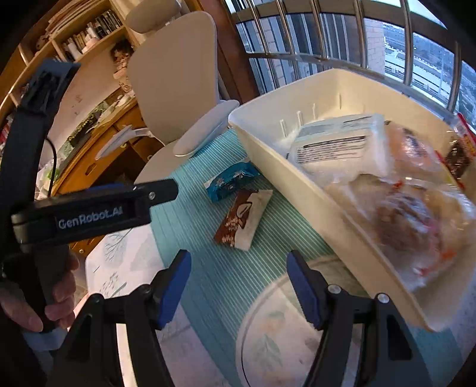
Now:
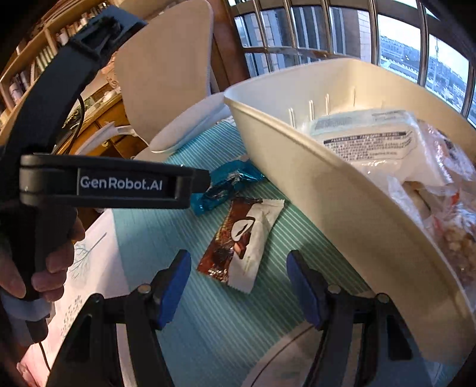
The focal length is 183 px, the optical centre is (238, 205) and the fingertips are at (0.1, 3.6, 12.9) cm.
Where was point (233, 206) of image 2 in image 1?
[238, 195]
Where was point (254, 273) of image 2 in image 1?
[251, 237]
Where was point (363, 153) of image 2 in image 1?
[330, 154]
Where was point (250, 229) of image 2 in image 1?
[249, 209]
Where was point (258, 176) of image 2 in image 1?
[256, 173]
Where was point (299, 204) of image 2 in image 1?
[282, 192]
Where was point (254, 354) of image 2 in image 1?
[251, 296]
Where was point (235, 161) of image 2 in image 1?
[240, 162]
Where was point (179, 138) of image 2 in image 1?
[197, 143]
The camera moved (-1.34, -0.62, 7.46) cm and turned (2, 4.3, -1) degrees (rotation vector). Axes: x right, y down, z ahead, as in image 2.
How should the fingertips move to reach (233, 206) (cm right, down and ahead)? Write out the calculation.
Same point in image 1: (238, 195)
Lens distortion: small
With the camera's turn undone = (238, 195) rotated by (-2, -4.3, 1) degrees = (224, 201)
Parallax in x = 224 - 233 = -9 px, too small to triangulate
Depth by eye ≈ 16.8 cm
Right of the camera = (x - centre x) * depth / focal length = (233 - 238) * 16.8 / 183 = -0.5 cm
Down from the camera = (y - centre y) * depth / focal length = (206 - 205) * 16.8 / 183 = 0.1 cm
From the fingertips = (right, down, depth) - fingertips = (-0.5, 0.1, 16.8) - (0.1, 3.6, 12.9) = (-0.6, -3.5, 3.9) cm
If I closed now, would that point be between the fingertips? no
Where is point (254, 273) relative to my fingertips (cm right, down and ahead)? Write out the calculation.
Same point in image 1: (251, 237)
Lens distortion: too large to triangulate
Depth by eye ≈ 13.2 cm
Right of the camera ≈ 1.2 cm
Down from the camera ≈ 5.2 cm
From the fingertips = (right, down, depth) - fingertips = (1.2, 5.2, 13.2) - (0.1, 3.6, 12.9) = (1.1, 1.6, 0.3) cm
If I closed now, would that point be between the fingertips? maybe
